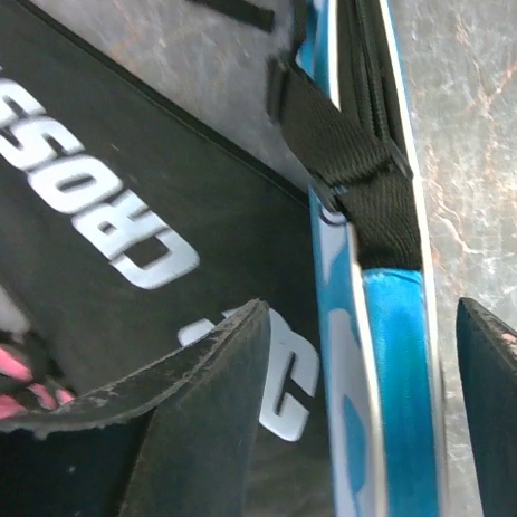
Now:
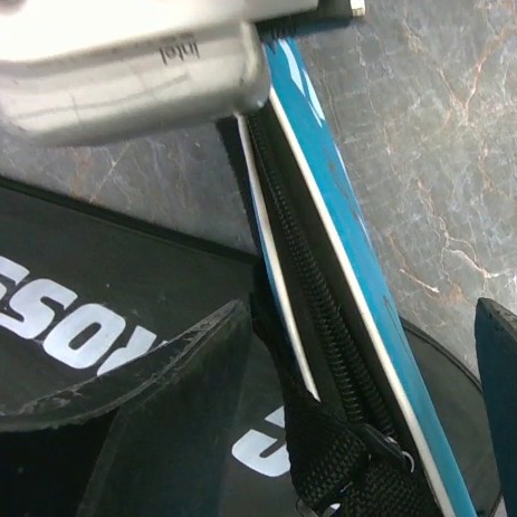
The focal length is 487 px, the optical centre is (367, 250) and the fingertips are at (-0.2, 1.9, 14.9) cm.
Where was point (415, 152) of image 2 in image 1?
[435, 124]
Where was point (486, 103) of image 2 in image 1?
[507, 104]
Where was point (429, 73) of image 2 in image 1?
[466, 63]
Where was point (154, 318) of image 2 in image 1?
[150, 190]
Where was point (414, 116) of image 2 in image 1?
[443, 94]
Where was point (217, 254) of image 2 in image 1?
[230, 152]
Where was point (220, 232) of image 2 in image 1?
[240, 135]
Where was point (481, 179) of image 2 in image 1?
[485, 165]
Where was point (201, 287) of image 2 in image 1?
[204, 174]
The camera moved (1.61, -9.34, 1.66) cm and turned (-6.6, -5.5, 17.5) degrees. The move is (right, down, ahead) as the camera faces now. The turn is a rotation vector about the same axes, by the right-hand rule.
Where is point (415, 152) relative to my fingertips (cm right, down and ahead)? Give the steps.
In image 1: (435, 124)
Lens distortion: small
Corrected for the turn = (435, 124) rotated by (6.6, 5.5, -17.5) degrees = (434, 37)
Disparity in y = 37 − 152 = -115 px
Pixels from centre = 37 − 250 = -213 px
Depth = (focal length × move down − pixels from centre × move ahead) / disparity = (487 × (-9.34) − (-213) × 1.66) / (-115) = (-4548.58 − (-353.58)) / (-115) = -4195 / (-115) = 36.5 cm
Right of the camera = (x − centre x) × depth / focal length = (415 − 367) × 36.5 / 487 = 3.6 cm
Down from the camera = (y − centre y) × depth / focal length = (152 − 250) × 36.5 / 487 = -7.3 cm
From the fingertips = (right, down, depth) − fingertips = (3.6, -7.3, 36.5) − (-0.2, 1.9, 14.9) = (3.8, -9.2, 21.6) cm
Would closing now pinch that exact spot? no
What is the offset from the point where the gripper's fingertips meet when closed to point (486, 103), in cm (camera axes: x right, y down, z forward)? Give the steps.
In image 1: (507, 104)
Lens distortion: small
Corrected for the turn = (507, 104) rotated by (6.6, 5.5, -17.5) degrees = (503, -11)
Disparity in y = -11 − 103 = -114 px
Pixels from centre = -11 − 250 = -261 px
Depth = (focal length × move down − pixels from centre × move ahead) / disparity = (487 × (-9.34) − (-261) × 1.66) / (-114) = (-4548.58 − (-433.26)) / (-114) = -4115.32 / (-114) = 36.1 cm
Right of the camera = (x − centre x) × depth / focal length = (486 − 367) × 36.1 / 487 = 8.8 cm
Down from the camera = (y − centre y) × depth / focal length = (103 − 250) × 36.1 / 487 = -10.9 cm
From the fingertips = (right, down, depth) − fingertips = (8.8, -10.9, 36.1) − (-0.2, 1.9, 14.9) = (9.0, -12.8, 21.2) cm
Would closing now pinch that exact spot? no
